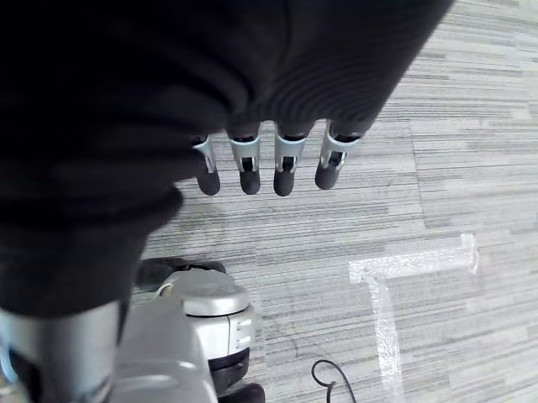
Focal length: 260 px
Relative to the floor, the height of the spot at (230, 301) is 327 mm.
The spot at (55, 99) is 552 mm above the floor.
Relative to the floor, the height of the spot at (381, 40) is 555 mm.
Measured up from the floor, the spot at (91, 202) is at 540 mm.
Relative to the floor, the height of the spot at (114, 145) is 545 mm.
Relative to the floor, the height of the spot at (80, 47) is 557 mm.
